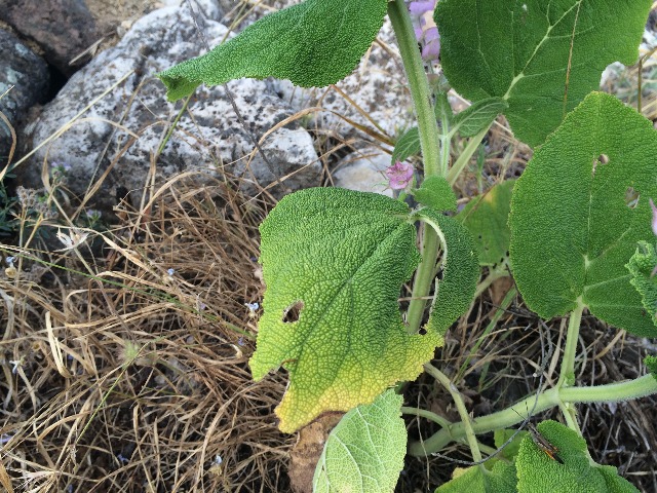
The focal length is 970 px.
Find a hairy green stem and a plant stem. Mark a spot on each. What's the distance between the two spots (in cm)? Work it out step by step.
Hairy green stem: at (542, 404), depth ≈ 62.0 cm
Plant stem: at (459, 408), depth ≈ 63.3 cm
Offset across the image ≈ 5.2 cm
Depth offset = 63.3 − 62.0 = 1.3 cm
Total distance = √(offset across the image² + depth offset²) = √(5.2² + 1.3²) = 5.4 cm
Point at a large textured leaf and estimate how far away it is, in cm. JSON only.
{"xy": [337, 301], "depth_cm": 54.0}
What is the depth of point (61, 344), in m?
0.746
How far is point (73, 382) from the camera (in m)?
0.753
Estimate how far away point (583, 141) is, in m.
0.579
